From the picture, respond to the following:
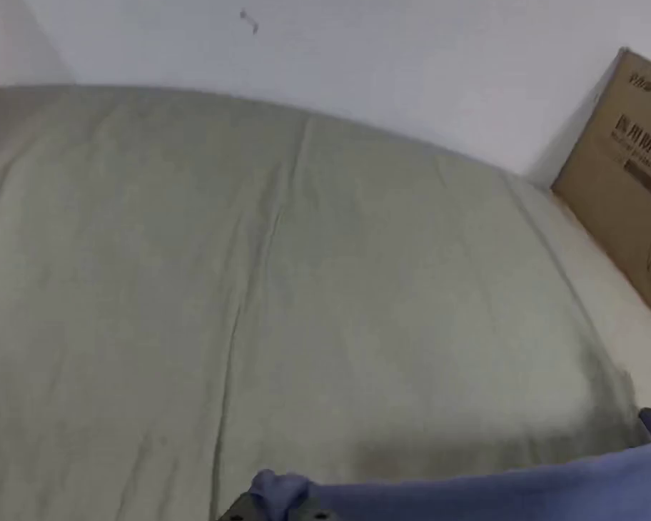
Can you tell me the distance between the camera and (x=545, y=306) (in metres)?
0.53

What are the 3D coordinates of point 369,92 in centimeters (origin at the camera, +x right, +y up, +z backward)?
(10.4, 38.1, -87.7)

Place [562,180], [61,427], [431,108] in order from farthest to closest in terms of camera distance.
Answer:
[562,180] → [431,108] → [61,427]

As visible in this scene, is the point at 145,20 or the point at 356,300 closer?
the point at 356,300

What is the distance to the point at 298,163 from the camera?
0.61 metres

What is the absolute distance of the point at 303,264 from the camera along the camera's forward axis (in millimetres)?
418

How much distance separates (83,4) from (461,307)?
0.86 meters

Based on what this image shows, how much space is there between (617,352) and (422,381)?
0.41m

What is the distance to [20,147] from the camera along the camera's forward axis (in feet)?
1.51

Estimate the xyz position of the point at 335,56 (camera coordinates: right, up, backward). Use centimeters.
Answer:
(3.1, 44.0, -81.2)

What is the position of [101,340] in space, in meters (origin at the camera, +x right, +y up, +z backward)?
(-0.169, -0.057, -0.271)

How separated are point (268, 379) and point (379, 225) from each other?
0.30 m

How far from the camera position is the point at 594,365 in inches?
18.23

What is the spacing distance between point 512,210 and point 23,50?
1.07 m

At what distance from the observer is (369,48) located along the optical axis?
81.3 centimetres

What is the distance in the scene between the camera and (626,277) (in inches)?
31.97

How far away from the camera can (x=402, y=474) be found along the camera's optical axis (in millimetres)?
263

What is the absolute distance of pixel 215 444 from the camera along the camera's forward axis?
238mm

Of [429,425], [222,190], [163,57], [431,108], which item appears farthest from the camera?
[431,108]

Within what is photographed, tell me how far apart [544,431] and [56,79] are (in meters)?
1.02

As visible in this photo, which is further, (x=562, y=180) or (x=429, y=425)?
(x=562, y=180)

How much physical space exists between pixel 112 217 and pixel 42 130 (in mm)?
293

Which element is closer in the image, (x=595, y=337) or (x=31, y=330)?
(x=31, y=330)
